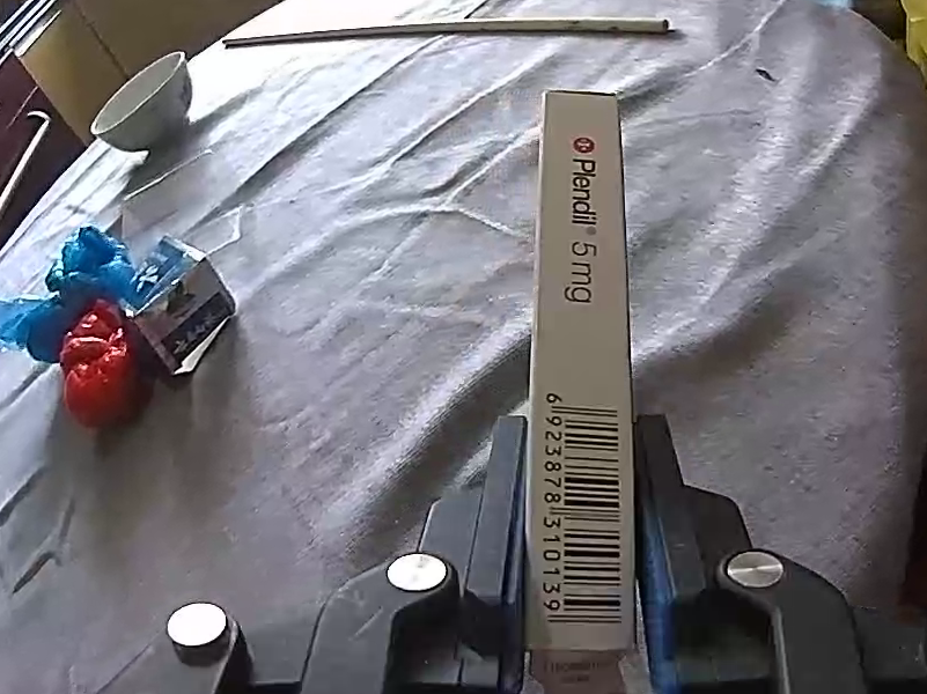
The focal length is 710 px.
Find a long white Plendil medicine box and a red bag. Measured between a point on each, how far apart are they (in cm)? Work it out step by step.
Long white Plendil medicine box: pixel (583, 340), depth ≈ 10.8 cm
Red bag: pixel (103, 369), depth ≈ 33.2 cm
Gap across the image ≈ 26.7 cm
Depth gap = 33.2 − 10.8 = 22.4 cm
Straight-line distance = √(gap across the image² + depth gap²) = √(26.7² + 22.4²) = 34.9 cm
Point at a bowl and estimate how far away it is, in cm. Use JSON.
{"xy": [146, 103], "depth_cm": 54.0}
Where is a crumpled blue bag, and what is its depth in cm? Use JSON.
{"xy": [92, 271], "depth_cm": 38.8}
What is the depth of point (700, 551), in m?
0.084
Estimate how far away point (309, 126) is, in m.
0.496
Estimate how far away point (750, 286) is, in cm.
26.6
